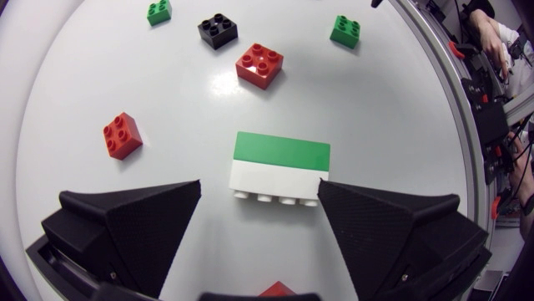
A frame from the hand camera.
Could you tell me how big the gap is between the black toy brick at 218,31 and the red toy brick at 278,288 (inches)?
8.6
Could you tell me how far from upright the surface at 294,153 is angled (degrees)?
89
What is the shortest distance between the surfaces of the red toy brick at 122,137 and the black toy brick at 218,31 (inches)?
4.2
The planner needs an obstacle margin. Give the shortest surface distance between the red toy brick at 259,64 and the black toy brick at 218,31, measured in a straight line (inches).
1.3
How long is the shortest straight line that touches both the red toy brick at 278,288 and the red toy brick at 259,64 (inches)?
6.3
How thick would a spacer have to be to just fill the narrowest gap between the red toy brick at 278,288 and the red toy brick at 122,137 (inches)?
6.4
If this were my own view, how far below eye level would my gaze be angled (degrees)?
77
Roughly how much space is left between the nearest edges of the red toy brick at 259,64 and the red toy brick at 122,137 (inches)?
4.1
